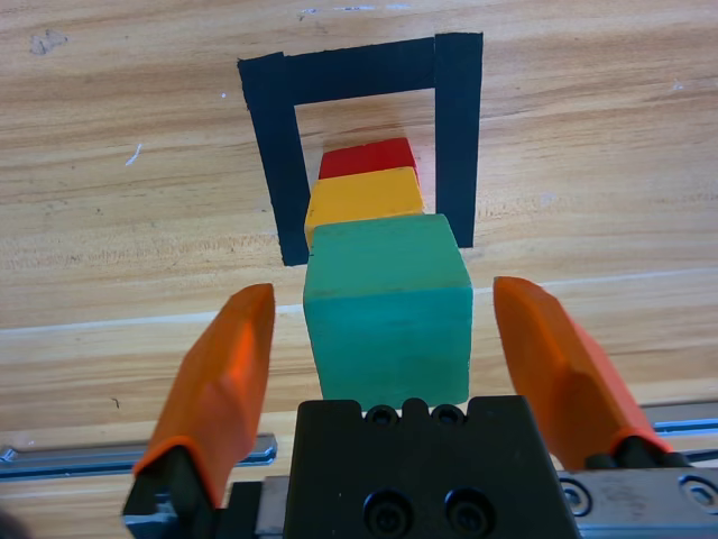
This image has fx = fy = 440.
Operator: How far away from the viewer does the green cube @ (389,305) sit?
(1) 6 cm
(2) 11 cm
(3) 3 cm
Robot: (2)
Operator: How far away from the viewer does the spot at (569,83) sit?
(1) 41 cm
(2) 19 cm
(3) 13 cm
(4) 28 cm
Robot: (2)
Operator: How far away from the viewer does the spot at (405,218) sit?
(1) 14 cm
(2) 8 cm
Robot: (1)
Operator: How far away from the viewer does the spot at (561,75) sit?
(1) 19 cm
(2) 39 cm
(3) 4 cm
(4) 9 cm
Robot: (1)
Operator: How far away from the viewer does the spot at (66,53) sit?
(1) 18 cm
(2) 79 cm
(3) 38 cm
Robot: (1)
Operator: How far away from the viewer does the spot at (361,441) sit?
(1) 7 cm
(2) 3 cm
(3) 2 cm
Robot: (1)
Operator: How far is the spot at (319,421) from where the picture was taken?
(1) 14 cm
(2) 8 cm
Robot: (2)
Operator: Judging from the image, how far is the green cube @ (389,305) from the spot at (561,75)?
(1) 15 cm
(2) 8 cm
Robot: (1)
